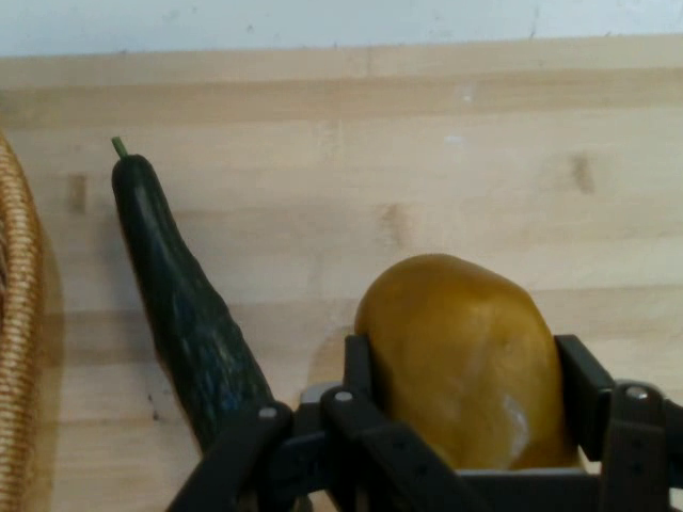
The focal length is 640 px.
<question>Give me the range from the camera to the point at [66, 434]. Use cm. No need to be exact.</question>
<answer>27 cm</answer>
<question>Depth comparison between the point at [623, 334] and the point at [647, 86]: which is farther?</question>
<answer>the point at [647, 86]</answer>
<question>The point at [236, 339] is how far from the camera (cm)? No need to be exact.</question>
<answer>26 cm</answer>
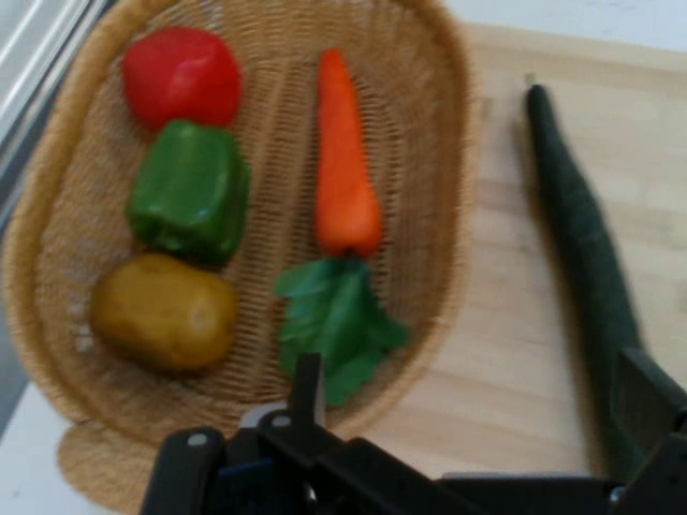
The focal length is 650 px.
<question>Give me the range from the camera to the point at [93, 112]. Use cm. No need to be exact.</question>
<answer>42 cm</answer>
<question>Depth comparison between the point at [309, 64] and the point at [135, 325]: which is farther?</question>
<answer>the point at [309, 64]</answer>
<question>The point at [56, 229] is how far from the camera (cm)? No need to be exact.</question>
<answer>41 cm</answer>
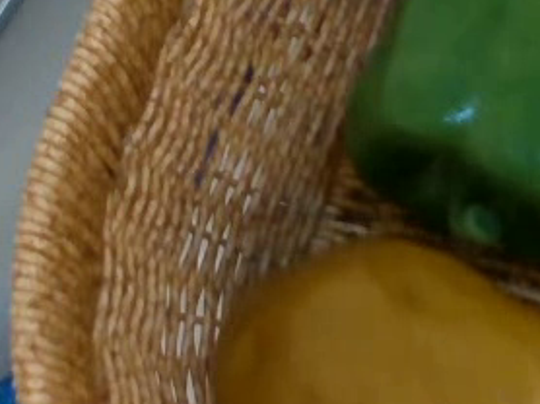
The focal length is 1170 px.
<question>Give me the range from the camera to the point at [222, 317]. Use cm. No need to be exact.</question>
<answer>29 cm</answer>
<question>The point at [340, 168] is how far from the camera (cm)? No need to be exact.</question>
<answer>29 cm</answer>
